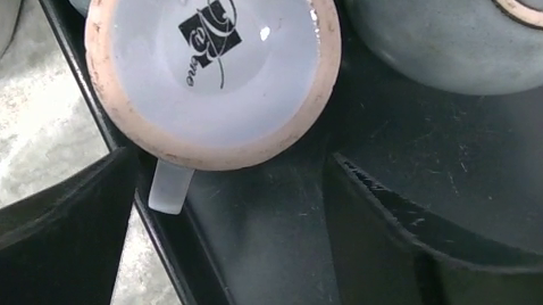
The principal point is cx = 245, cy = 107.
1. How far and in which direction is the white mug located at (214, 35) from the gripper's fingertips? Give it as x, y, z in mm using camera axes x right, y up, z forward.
(-3, 37, -27)
